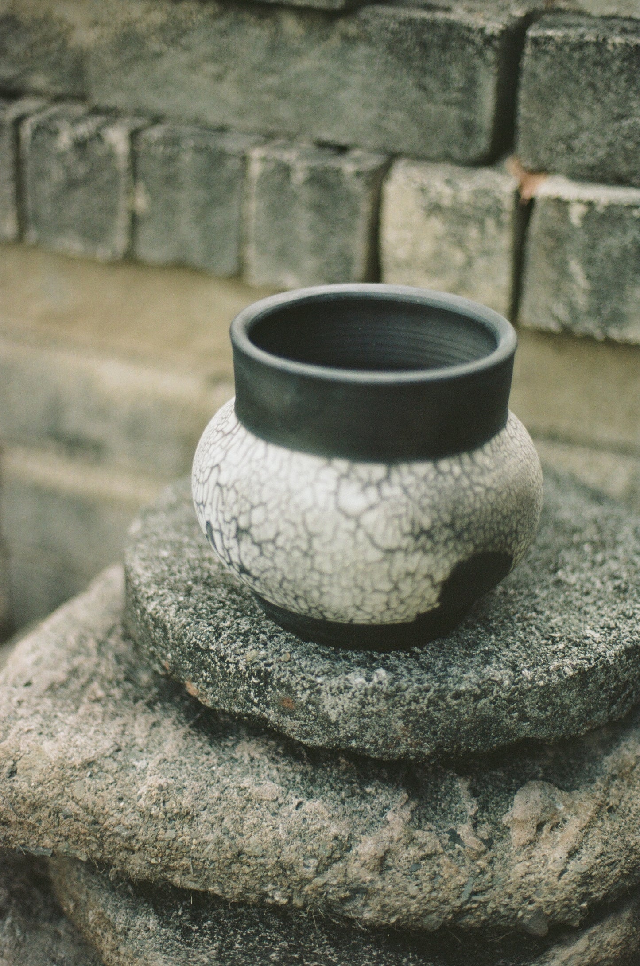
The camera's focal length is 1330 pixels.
* **breadth of the raku pottery vase located at 370,462 (cm):** 15
* **nearer to lens (the raku pottery vase located at 370,462 / the gray brick located at 452,231):** raku pottery vase
* **the gray brick located at 452,231 - width (cm):** 10
